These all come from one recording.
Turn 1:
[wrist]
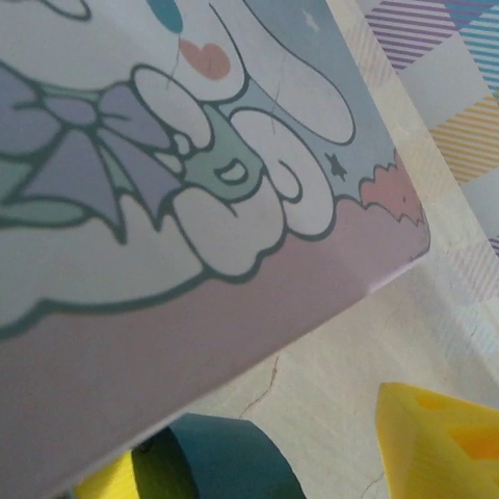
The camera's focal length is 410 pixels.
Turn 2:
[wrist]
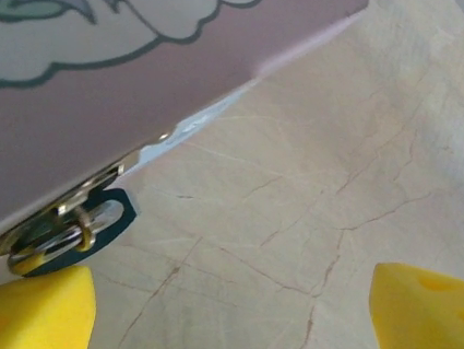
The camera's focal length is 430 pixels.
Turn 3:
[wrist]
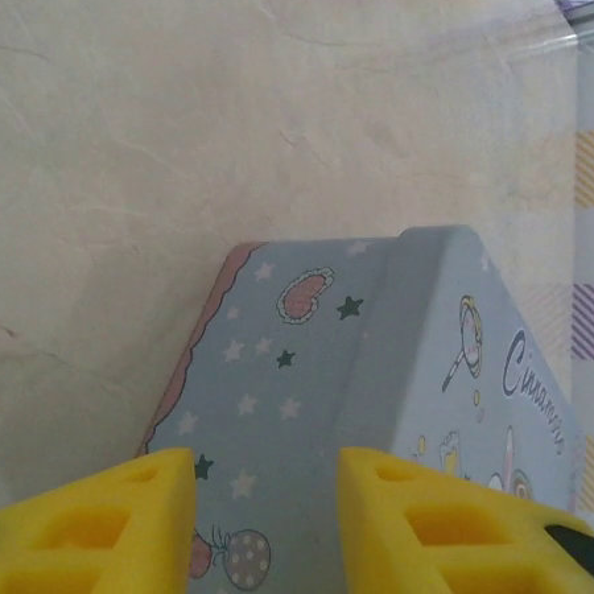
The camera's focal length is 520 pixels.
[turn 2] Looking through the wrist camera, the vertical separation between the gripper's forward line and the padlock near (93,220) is 1.6cm up.
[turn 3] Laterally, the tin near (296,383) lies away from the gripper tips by 0.7cm to the right.
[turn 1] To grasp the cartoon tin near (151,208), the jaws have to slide left.
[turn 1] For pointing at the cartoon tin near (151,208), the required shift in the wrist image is up.
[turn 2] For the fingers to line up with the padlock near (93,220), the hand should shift 2.9cm to the left.
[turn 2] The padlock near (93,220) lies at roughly 8.9cm from the camera.
